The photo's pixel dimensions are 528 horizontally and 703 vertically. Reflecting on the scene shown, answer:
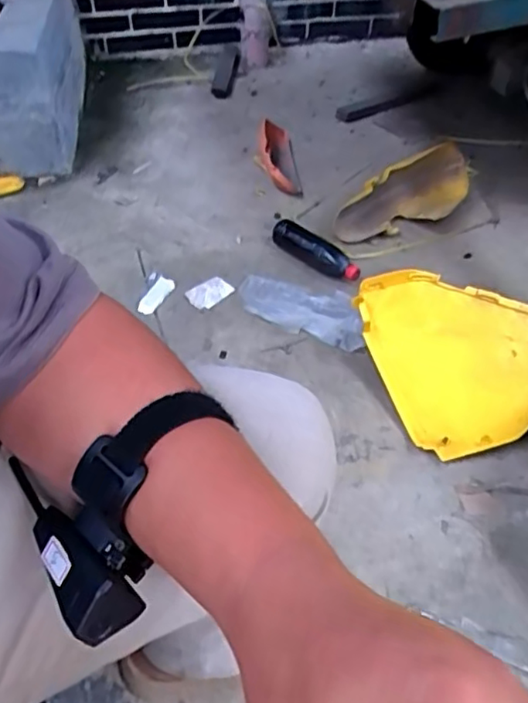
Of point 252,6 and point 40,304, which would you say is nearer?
point 40,304

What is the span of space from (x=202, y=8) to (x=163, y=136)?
54.0 cm

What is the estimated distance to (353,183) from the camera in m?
1.436

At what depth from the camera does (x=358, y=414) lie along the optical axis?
3.380ft

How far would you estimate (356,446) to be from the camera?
3.311ft

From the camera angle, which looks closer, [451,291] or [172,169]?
[451,291]

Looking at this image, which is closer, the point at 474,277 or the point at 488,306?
the point at 488,306

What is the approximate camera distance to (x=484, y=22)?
0.941 meters

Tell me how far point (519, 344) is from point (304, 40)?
1.355 meters

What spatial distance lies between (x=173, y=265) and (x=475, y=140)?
87.3cm

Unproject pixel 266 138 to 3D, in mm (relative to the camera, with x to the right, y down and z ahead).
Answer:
(6, -532, 1521)

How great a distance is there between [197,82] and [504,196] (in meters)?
0.972

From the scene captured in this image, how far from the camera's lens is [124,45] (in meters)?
1.931

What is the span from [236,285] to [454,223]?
0.557 metres

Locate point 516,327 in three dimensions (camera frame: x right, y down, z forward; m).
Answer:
(0.430, -0.040, 1.043)

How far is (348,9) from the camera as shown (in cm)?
187.1

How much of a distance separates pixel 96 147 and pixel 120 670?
1308 mm

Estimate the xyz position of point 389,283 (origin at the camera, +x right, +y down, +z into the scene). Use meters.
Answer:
(0.223, -0.122, 1.090)

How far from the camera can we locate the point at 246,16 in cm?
184.1

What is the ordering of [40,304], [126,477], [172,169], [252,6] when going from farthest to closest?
1. [252,6]
2. [172,169]
3. [40,304]
4. [126,477]

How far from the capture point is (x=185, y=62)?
1922mm

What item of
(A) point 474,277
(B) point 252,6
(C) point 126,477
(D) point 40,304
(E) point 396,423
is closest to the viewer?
(C) point 126,477

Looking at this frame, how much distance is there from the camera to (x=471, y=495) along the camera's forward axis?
3.010ft
